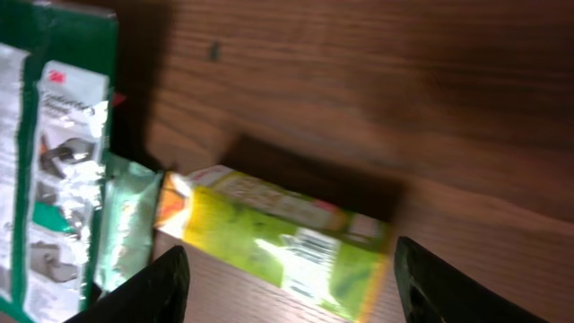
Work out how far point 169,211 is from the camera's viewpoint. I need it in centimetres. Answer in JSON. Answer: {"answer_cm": 17.6}
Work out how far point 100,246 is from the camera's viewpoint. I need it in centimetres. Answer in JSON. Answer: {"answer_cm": 23.9}
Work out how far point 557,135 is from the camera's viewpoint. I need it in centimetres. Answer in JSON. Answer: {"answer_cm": 15.1}
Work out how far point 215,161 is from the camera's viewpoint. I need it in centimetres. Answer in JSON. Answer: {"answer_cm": 22.7}
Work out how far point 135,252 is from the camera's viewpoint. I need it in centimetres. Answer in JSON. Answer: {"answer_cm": 24.2}
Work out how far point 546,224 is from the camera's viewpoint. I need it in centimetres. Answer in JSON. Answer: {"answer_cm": 15.4}
